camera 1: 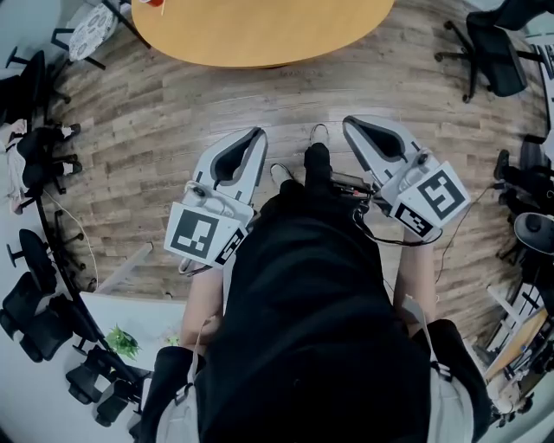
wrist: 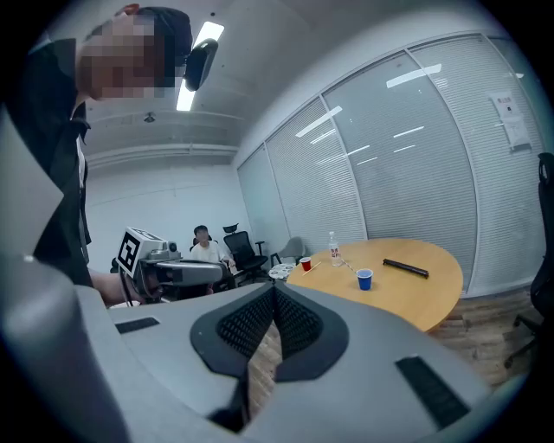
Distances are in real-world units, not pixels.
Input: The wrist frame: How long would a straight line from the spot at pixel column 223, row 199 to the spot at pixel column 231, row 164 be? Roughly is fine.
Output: around 92 centimetres
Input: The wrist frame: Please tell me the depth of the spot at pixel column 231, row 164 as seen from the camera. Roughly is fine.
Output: around 290 centimetres
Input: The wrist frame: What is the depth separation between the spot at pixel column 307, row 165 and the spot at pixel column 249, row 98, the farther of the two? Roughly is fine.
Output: around 51 centimetres
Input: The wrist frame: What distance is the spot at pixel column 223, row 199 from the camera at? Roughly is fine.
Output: around 270 centimetres
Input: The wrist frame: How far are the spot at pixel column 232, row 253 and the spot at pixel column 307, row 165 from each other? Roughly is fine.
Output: around 180 centimetres
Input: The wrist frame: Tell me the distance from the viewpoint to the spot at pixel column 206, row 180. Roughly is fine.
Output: around 256 centimetres
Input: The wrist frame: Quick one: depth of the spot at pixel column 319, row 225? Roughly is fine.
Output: around 158 centimetres
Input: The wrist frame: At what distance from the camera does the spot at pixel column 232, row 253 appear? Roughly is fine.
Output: around 213 centimetres
